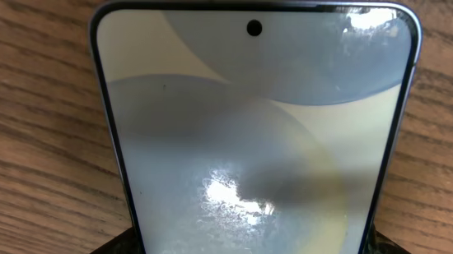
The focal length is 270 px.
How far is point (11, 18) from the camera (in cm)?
6.5
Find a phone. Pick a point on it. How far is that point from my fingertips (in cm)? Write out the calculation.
Where the fingertips would meet: at (254, 243), depth ≈ 9.5 cm
Phone: at (254, 89), depth ≈ 6.1 cm
Ahead = object depth - fingertip depth = 6.1 - 9.5 = -3.4 cm
Right of the fingertips ≈ 0.1 cm
Down from the fingertips ≈ -4.7 cm
Distance = √(ahead² + right² + down²) = √((-3.4)² + 0.1² + (-4.7)²) = 5.8 cm
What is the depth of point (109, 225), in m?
0.094
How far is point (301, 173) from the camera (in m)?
0.072
